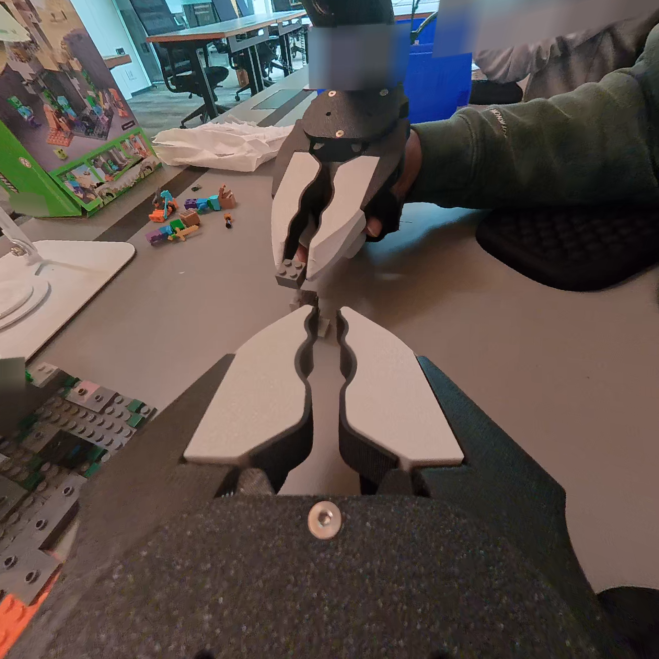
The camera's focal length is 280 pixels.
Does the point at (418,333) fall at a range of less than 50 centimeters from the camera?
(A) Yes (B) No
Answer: A
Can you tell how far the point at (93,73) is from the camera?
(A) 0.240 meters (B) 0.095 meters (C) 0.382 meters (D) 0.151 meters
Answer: C
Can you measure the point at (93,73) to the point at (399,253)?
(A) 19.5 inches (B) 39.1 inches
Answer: A
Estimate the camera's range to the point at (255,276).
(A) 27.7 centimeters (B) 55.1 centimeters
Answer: A
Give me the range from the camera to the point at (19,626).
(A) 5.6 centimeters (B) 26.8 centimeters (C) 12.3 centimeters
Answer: C
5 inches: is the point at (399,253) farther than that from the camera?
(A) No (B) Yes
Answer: B
